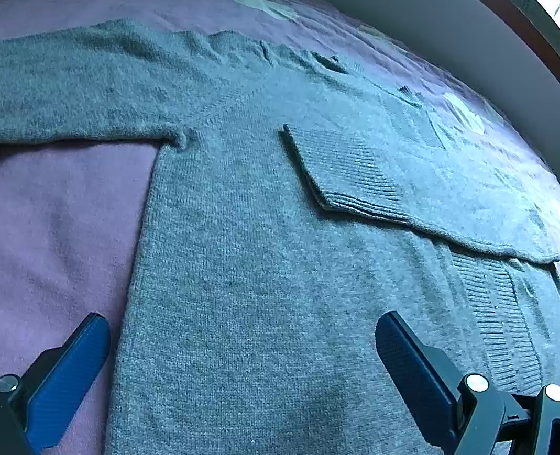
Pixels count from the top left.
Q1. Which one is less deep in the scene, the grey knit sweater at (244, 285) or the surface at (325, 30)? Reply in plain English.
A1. Comparing the grey knit sweater at (244, 285) with the surface at (325, 30), the nearer to the camera is the grey knit sweater at (244, 285).

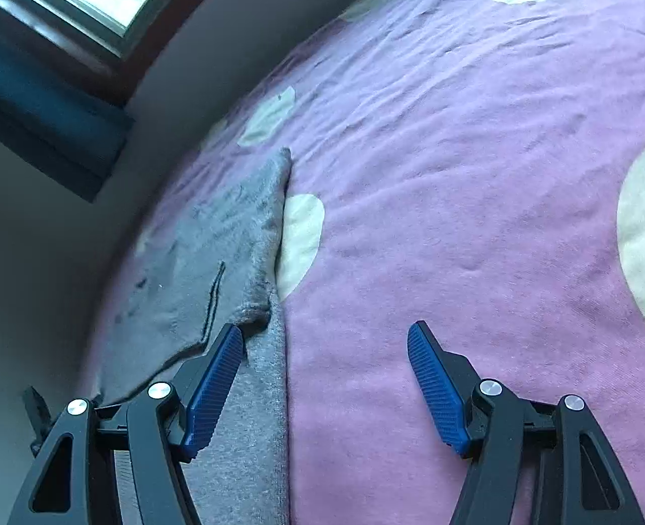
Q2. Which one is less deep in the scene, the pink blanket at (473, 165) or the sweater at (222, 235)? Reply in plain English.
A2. Comparing the pink blanket at (473, 165) with the sweater at (222, 235), the nearer to the camera is the pink blanket.

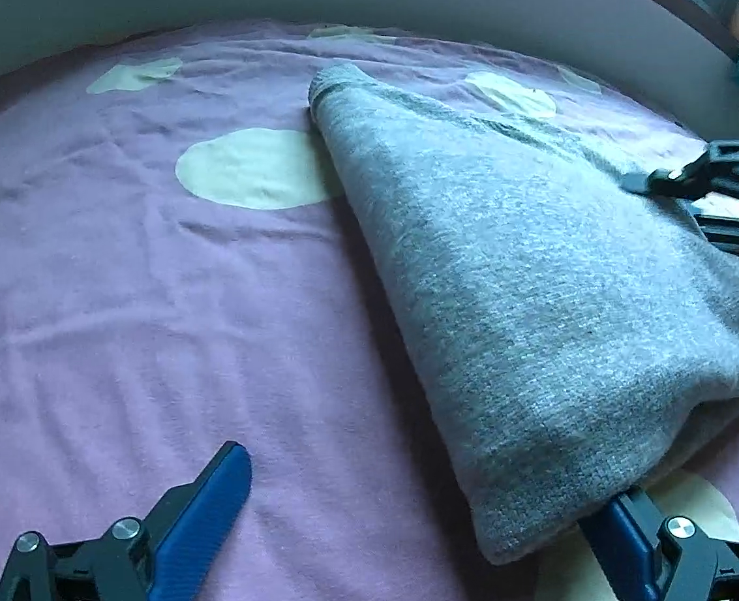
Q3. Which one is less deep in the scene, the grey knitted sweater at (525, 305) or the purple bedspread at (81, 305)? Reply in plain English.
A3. Comparing the grey knitted sweater at (525, 305) with the purple bedspread at (81, 305), the nearer to the camera is the grey knitted sweater.

